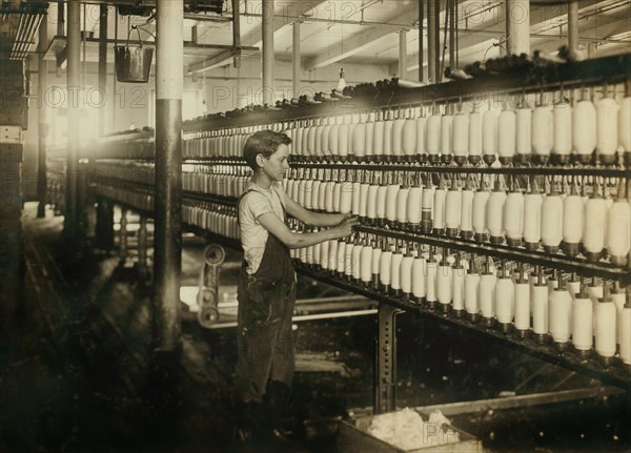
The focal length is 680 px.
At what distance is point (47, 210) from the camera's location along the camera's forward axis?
19.7 m

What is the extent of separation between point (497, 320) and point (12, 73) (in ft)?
32.8

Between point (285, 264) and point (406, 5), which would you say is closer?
point (285, 264)

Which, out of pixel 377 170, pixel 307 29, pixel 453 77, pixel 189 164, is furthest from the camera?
pixel 307 29

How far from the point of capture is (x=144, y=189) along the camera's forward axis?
33.0 feet

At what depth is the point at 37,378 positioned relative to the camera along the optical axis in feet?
17.1

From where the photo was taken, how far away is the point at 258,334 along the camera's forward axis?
13.2 ft

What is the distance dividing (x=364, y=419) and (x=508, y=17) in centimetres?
331

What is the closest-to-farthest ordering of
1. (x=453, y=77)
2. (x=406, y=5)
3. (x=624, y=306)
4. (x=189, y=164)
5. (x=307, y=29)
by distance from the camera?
(x=624, y=306)
(x=453, y=77)
(x=189, y=164)
(x=406, y=5)
(x=307, y=29)

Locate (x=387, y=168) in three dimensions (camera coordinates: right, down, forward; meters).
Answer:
(0.45, -0.36, 4.20)

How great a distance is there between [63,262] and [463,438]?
890cm

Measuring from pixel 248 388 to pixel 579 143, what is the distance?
2.38 m

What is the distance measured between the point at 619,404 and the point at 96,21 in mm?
13174

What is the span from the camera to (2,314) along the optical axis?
7250 mm

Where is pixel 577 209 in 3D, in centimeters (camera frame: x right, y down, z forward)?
(113, -7, 292)

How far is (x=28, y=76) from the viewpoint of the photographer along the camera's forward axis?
16.3m

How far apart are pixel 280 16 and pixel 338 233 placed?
982 centimetres

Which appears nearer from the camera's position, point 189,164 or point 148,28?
point 189,164

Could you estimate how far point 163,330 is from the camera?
242 inches

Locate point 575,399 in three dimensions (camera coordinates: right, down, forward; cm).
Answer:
(178, 119, 463)

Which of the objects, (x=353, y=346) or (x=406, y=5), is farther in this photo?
(x=406, y=5)

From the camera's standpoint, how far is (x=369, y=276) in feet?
14.4

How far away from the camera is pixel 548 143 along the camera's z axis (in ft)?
9.99
